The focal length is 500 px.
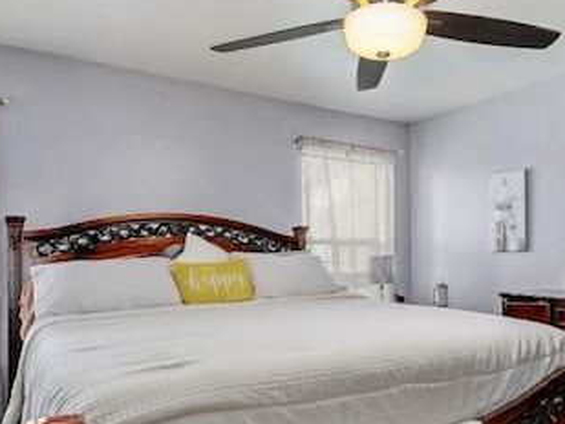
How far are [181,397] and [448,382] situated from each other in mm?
846

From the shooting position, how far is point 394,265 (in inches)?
172

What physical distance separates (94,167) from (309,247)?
178 centimetres

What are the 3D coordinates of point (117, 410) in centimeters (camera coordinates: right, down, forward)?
(-36, 43, 105)

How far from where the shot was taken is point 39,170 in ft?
10.7

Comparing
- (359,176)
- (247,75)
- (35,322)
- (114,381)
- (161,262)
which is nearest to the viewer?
(114,381)

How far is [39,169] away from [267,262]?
1569 millimetres

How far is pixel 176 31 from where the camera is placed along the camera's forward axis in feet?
9.84

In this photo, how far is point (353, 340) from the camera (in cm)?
164

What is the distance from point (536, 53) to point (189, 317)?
2714 mm

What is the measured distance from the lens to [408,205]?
15.8 ft

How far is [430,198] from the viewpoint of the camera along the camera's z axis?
15.2 ft

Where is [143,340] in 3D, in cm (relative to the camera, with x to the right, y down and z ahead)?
(-49, 47, 176)

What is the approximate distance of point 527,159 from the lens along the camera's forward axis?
3.82 metres

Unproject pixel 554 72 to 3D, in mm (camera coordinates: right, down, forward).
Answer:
(1950, -982, 3589)

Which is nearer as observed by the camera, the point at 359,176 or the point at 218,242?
the point at 218,242

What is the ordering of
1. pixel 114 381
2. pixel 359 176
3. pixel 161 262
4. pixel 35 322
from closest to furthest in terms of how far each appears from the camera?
pixel 114 381
pixel 35 322
pixel 161 262
pixel 359 176

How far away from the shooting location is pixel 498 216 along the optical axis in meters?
3.98

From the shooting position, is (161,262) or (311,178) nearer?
(161,262)

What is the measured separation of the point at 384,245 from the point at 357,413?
3354 millimetres

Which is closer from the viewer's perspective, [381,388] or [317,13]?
[381,388]

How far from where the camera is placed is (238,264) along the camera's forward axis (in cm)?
320

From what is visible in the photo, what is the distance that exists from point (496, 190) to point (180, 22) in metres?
2.71
